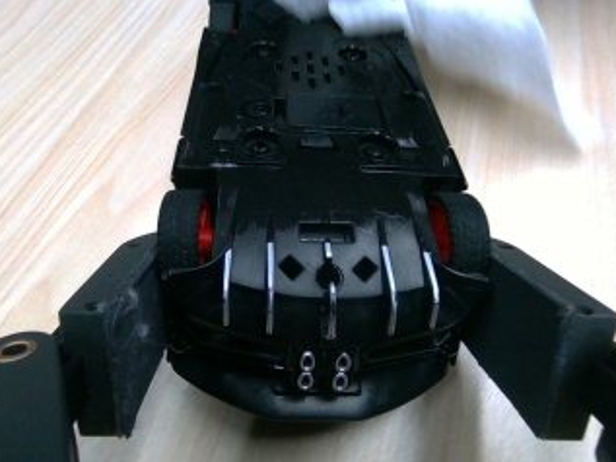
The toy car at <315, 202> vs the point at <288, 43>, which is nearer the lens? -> the toy car at <315, 202>
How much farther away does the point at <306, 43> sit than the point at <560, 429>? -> ~0.05 m
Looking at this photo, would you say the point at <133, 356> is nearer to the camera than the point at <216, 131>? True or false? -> true
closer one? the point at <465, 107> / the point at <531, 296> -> the point at <531, 296>
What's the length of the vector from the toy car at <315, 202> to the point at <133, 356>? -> ~0.04 m
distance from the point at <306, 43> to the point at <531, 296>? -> ~0.09 m
